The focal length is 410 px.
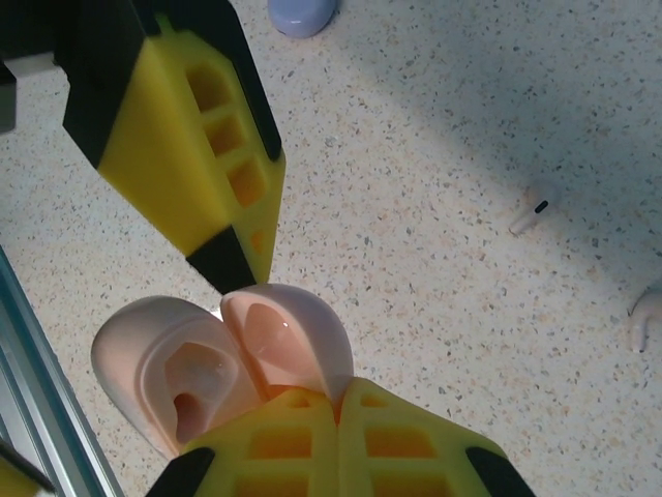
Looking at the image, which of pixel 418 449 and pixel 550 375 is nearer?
pixel 418 449

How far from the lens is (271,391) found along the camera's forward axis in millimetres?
86

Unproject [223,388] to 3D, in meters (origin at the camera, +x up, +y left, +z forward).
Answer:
(-0.028, 0.022, 0.083)

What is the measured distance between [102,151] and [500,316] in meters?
0.201

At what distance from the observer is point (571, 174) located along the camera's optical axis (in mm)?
219

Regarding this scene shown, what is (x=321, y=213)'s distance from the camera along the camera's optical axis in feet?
0.876

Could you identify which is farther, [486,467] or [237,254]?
[237,254]

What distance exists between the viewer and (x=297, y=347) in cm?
7.6

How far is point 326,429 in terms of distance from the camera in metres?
0.069

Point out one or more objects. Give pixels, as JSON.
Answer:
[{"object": "lavender case", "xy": [302, 11]}]

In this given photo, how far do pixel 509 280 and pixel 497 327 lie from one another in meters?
0.027

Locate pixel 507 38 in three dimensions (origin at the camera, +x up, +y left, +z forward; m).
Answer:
(0.128, -0.105, 0.240)

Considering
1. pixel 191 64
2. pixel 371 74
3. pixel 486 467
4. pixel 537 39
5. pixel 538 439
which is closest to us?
pixel 486 467

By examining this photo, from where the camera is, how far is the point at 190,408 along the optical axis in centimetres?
8.4

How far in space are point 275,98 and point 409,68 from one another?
96mm

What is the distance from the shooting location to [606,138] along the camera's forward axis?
0.215 metres

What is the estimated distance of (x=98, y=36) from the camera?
0.273ft

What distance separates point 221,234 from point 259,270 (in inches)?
0.51
